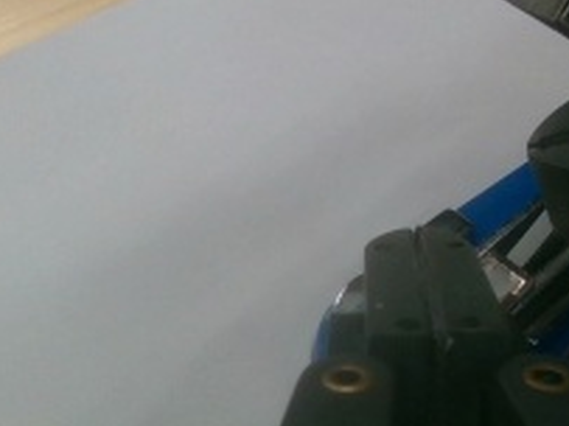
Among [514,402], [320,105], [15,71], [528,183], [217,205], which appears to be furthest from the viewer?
[15,71]

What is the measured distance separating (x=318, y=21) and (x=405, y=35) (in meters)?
0.03

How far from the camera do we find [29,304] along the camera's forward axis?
0.526 ft

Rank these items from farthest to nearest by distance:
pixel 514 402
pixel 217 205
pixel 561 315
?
pixel 217 205 → pixel 561 315 → pixel 514 402

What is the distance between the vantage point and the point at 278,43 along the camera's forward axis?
0.23 meters

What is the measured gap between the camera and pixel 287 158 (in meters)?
0.19

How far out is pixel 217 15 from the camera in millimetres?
245

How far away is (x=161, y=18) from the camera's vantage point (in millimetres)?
247

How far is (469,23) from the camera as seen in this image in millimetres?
228

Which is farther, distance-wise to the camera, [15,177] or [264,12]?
[264,12]

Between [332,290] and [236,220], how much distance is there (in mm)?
36

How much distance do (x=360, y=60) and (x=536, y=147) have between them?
13.3cm

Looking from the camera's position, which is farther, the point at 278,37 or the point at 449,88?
the point at 278,37

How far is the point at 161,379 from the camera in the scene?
142 millimetres

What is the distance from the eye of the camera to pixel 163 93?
214mm

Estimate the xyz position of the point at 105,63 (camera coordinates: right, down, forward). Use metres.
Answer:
(-0.063, -0.053, 0.229)

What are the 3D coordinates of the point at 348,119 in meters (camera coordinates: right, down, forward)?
(0.021, -0.030, 0.197)

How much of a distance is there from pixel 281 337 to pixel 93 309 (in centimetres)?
4.8

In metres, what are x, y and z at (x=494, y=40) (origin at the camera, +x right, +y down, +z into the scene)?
(0.077, -0.063, 0.220)

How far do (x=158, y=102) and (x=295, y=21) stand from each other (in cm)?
6.5

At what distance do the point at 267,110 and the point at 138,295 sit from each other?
7.7 cm

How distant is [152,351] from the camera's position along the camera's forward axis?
0.482 ft
